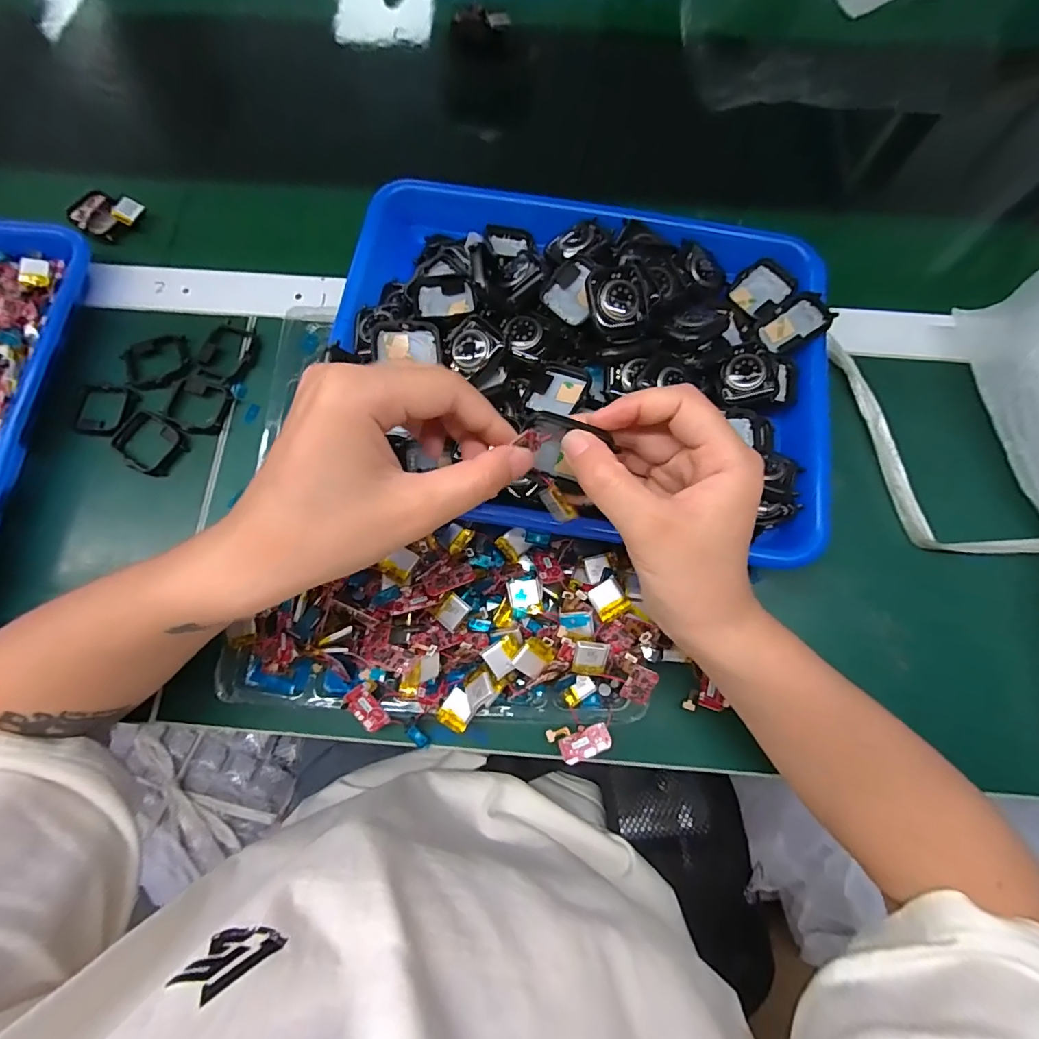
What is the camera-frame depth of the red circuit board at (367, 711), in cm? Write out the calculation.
Edges: (353, 687), (380, 730)
True size parallel to the image plane ≈ 2.9 cm
Size in the image = √((380 - 353)² + (730 - 687)²) = 51 px
Focal length ≈ 480 px
Depth = focal length × true size / size in the image = 480 × 2.9 / 51 = 27.3 cm
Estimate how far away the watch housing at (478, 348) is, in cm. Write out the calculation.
Edges: (450, 368), (493, 326)
True size parallel to the image plane ≈ 3.8 cm
Size in the image = √((493 - 450)² + (368 - 326)²) = 60 px
Depth = focal length × true size / size in the image = 480 × 3.8 / 60 = 30.4 cm
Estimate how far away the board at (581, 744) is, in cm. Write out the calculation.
Edges: (559, 751), (610, 734)
True size parallel to the image plane ≈ 3.1 cm
Size in the image = √((610 - 559)² + (751 - 734)²) = 54 px
Depth = focal length × true size / size in the image = 480 × 3.1 / 54 = 27.6 cm
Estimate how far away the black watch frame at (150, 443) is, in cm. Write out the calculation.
Edges: (123, 423), (173, 465)
True size parallel to the image plane ≈ 4.5 cm
Size in the image = √((173 - 123)² + (465 - 423)²) = 65 px
Depth = focal length × true size / size in the image = 480 × 4.5 / 65 = 33.2 cm
